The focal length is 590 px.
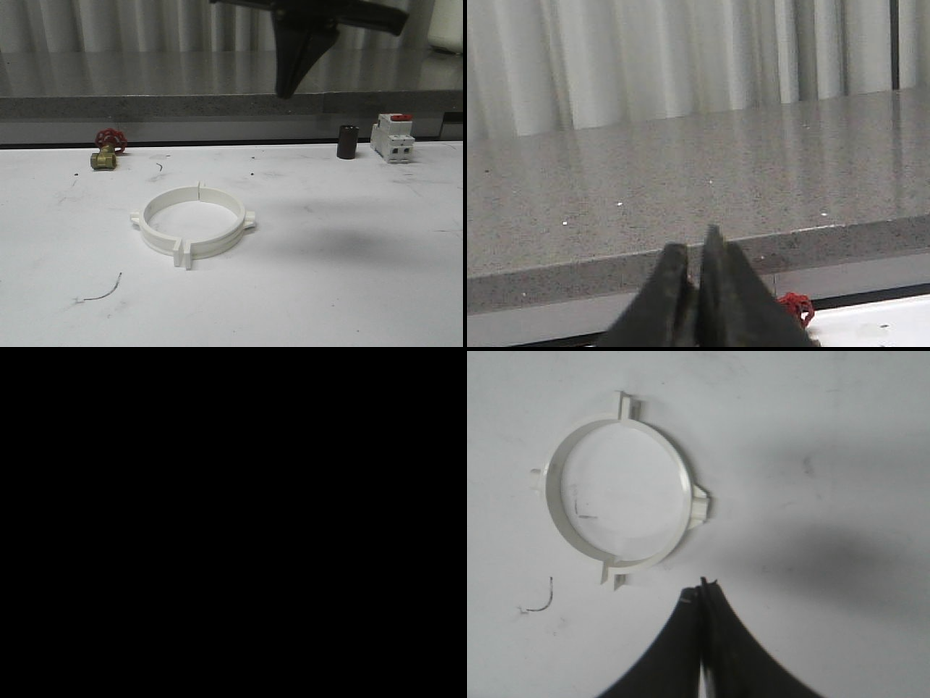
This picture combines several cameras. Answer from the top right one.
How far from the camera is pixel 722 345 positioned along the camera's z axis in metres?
0.089

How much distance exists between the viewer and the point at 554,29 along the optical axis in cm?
119.0

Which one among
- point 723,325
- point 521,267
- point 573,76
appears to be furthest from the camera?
point 573,76

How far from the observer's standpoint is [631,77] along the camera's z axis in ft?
4.044

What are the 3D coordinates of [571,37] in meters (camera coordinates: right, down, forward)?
(-0.254, -0.271, 1.171)

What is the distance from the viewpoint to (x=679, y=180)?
32.64 inches

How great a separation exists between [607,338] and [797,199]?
63.5cm

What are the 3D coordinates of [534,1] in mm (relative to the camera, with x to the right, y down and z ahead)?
(-323, -340, 1161)

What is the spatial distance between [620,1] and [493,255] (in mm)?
691

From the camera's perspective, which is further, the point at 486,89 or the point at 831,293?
the point at 486,89

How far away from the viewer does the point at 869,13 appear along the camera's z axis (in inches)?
47.61

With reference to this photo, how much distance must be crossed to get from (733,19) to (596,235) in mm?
653

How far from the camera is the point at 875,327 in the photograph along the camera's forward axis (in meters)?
0.605

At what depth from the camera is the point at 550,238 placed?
681mm

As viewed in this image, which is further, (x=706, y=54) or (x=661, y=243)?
(x=706, y=54)

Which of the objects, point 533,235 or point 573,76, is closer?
point 533,235

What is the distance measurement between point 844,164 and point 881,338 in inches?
11.32

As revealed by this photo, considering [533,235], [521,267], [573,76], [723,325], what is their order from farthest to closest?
[573,76]
[533,235]
[521,267]
[723,325]

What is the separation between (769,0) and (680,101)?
276 mm

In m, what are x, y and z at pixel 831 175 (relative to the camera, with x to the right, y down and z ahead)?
(0.175, 0.003, 0.770)

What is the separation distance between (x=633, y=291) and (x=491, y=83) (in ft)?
2.452

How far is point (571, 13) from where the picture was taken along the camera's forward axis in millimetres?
1153

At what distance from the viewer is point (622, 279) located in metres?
0.619
